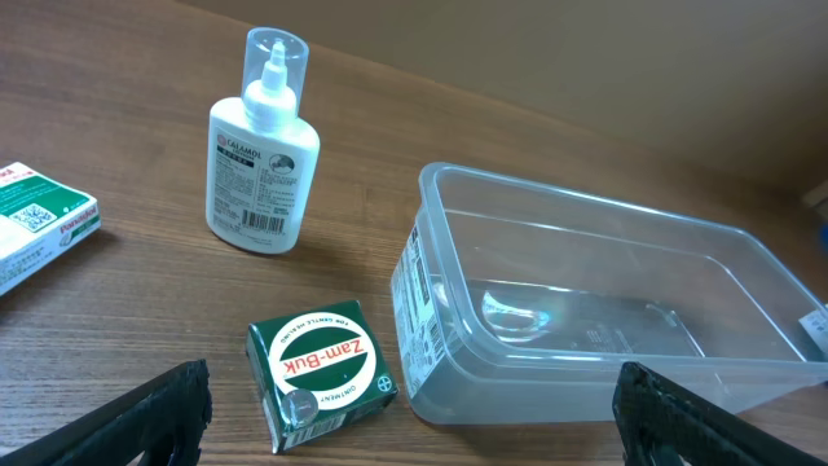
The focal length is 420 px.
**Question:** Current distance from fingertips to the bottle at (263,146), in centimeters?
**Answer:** about 17.4 centimeters

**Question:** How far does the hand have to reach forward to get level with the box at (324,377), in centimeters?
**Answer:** about 8.8 centimeters

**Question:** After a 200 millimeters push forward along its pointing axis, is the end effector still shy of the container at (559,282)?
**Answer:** yes

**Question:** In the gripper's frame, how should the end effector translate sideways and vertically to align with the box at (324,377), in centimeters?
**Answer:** left: 4.6 centimeters, then down: 8.6 centimeters

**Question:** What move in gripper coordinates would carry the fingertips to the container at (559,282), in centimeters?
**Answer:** right: 12.4 centimeters, then down: 12.4 centimeters, then forward: 23.6 centimeters

